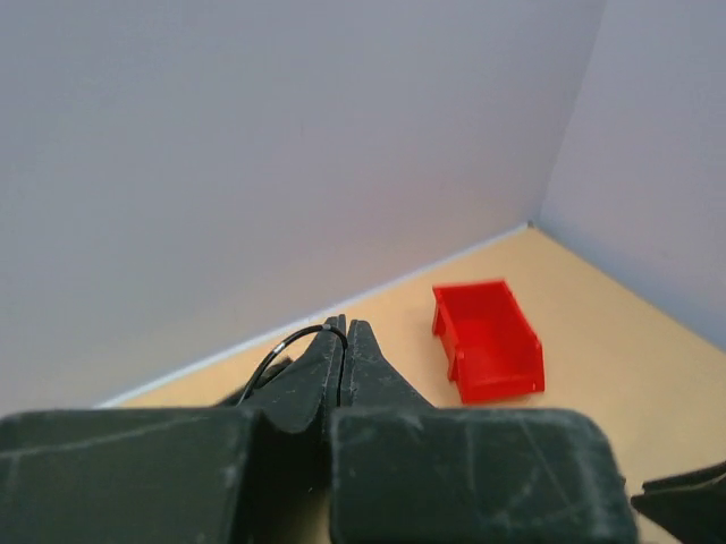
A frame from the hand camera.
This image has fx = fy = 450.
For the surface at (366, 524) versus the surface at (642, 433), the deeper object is the surface at (642, 433).
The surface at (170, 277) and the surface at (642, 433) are 26.0 inches apart.
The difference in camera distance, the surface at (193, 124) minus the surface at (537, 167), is -15.2 inches.
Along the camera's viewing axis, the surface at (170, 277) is 22.1 inches out.
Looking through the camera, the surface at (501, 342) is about 27.7 inches away.
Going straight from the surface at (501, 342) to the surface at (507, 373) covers 2.2 inches.
